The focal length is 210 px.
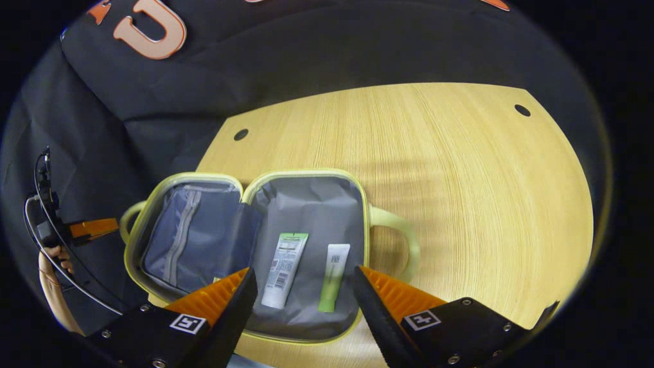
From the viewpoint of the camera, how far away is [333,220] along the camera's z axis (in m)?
0.355

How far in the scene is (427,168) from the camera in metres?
0.374

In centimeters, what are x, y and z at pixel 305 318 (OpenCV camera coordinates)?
(-2.5, 23.4, 25.8)

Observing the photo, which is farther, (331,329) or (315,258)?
(315,258)

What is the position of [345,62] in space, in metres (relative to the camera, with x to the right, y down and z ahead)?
(0.063, -0.365, 0.469)

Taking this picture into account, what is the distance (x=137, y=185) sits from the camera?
700mm

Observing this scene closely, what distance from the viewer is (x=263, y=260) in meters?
0.332

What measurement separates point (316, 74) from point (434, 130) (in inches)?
14.08

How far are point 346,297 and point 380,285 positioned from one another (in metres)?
0.188

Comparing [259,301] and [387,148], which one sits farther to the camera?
[387,148]

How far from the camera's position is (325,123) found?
53.9 cm

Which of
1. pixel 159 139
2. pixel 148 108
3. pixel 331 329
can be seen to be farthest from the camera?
pixel 159 139

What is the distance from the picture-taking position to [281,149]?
526 millimetres

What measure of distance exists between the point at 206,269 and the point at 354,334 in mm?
290

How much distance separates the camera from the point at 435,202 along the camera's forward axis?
331 mm

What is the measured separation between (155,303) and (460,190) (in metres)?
0.770

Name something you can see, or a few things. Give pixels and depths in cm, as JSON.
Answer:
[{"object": "slimmer white-and-green tube", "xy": [335, 277], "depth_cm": 28.4}, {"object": "small yellow-green suitcase", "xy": [311, 205], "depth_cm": 38.9}, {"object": "white tube", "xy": [284, 263], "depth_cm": 30.9}, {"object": "wooden table", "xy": [433, 173], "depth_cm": 36.4}]

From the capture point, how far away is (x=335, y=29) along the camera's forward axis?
36.5 cm
